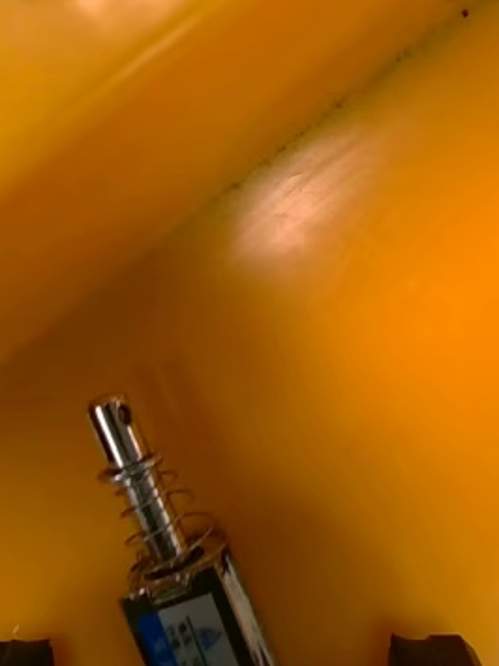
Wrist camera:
The depth at the spot at x=199, y=601 is 3.6 in.
From the viewpoint of this photo, the spot at x=126, y=569 is 4.3 in away.
From the camera's viewpoint, the farther of the spot at x=475, y=548 and the spot at x=81, y=173 is the spot at x=475, y=548.
Looking at the spot at x=329, y=366 and the spot at x=387, y=44, the one further back is the spot at x=329, y=366.
The distance of the spot at x=387, y=336 from the spot at x=81, y=173 is about 2.6 in.
The spot at x=387, y=336 is at a depth of 4.2 in.
The spot at x=199, y=601 and the spot at x=475, y=548 sit about 1.8 in from each other.
